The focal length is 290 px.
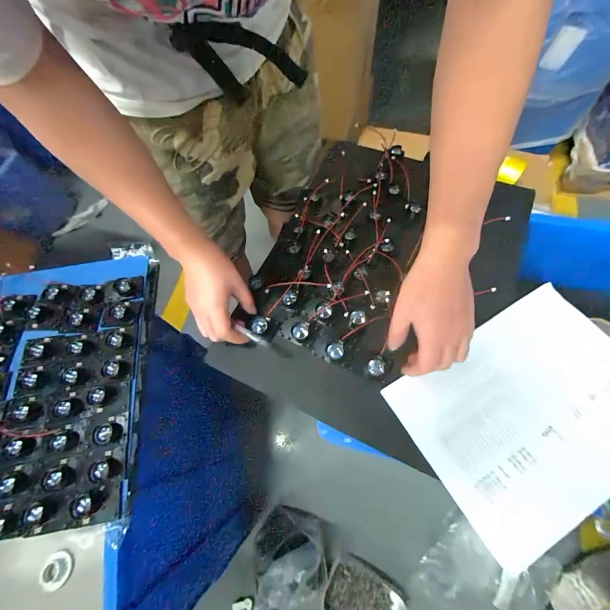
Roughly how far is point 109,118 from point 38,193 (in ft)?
4.568

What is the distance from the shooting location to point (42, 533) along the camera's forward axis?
1.041 ft

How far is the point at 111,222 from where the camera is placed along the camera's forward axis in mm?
1426

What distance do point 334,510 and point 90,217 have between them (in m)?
1.577

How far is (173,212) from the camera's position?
345mm

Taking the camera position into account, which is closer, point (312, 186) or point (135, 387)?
point (135, 387)

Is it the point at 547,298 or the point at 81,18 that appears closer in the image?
the point at 81,18

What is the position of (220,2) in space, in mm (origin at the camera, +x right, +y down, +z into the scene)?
(-70, -251, 238)

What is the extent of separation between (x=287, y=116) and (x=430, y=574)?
1046 mm

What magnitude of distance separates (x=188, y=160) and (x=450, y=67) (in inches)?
14.07

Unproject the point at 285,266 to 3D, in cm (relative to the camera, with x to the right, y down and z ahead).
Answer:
(-3.2, -6.1, 45.6)

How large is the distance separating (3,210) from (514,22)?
1560 mm

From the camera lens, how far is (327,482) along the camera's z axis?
34.99 inches

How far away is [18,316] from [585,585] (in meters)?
1.280

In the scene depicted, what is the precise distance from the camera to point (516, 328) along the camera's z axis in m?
0.399

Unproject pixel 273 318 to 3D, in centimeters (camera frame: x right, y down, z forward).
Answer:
(-4.7, 1.9, 42.1)

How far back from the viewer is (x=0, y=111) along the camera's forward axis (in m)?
1.387

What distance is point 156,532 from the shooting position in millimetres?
435

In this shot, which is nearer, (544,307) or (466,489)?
(466,489)

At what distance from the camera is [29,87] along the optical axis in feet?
0.821

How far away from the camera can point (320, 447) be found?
96.2cm

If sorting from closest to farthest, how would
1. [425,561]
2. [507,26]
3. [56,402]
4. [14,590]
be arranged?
[507,26] < [56,402] < [14,590] < [425,561]

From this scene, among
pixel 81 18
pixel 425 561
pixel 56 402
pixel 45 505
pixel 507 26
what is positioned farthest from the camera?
pixel 425 561
